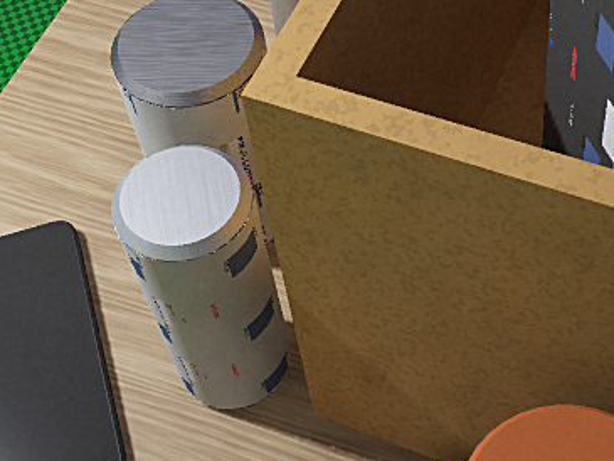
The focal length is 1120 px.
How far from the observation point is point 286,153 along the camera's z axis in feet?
1.127

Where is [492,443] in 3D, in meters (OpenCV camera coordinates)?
(0.056, 0.064, 0.332)

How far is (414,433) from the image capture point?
1.566 ft

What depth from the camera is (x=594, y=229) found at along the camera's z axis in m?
0.305

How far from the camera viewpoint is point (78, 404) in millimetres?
516

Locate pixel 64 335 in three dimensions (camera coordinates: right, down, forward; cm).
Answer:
(-11.4, 5.0, 53.7)

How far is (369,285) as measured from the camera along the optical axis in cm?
38.8

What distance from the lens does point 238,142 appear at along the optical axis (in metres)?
0.492

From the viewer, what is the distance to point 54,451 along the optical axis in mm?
504

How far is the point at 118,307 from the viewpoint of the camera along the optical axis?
553 mm

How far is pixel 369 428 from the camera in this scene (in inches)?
19.49
